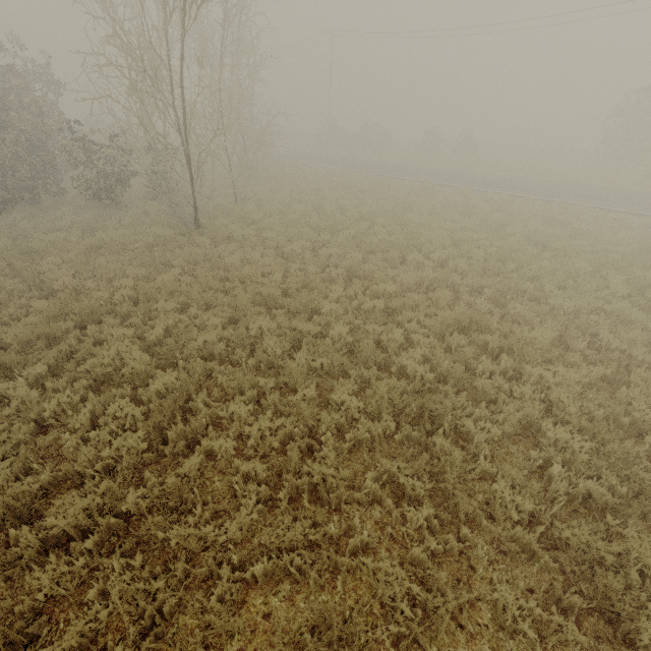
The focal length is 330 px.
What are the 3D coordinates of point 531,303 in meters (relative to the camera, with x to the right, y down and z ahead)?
(5.63, -0.60, 8.90)

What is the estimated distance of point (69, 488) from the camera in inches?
188

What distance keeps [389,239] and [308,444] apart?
9.59m

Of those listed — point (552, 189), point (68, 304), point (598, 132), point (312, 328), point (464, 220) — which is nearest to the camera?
point (312, 328)

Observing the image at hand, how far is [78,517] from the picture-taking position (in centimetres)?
391

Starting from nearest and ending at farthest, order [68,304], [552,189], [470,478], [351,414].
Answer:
[470,478]
[351,414]
[68,304]
[552,189]

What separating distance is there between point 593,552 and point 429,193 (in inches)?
784

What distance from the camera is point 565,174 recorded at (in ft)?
86.4

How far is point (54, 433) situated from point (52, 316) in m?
3.77

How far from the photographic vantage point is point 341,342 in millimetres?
7371

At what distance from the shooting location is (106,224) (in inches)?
575

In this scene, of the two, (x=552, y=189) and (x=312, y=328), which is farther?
(x=552, y=189)

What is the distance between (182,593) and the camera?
3607 millimetres

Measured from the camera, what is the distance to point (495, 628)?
3.52 metres

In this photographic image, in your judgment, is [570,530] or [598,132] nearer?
[570,530]

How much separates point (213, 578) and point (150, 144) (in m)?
20.1

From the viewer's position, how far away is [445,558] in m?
4.05

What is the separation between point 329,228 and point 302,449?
11439 mm

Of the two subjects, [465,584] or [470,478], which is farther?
[470,478]

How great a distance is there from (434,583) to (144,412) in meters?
5.27

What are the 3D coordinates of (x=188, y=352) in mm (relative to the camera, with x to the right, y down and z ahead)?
(-2926, 576, 6961)
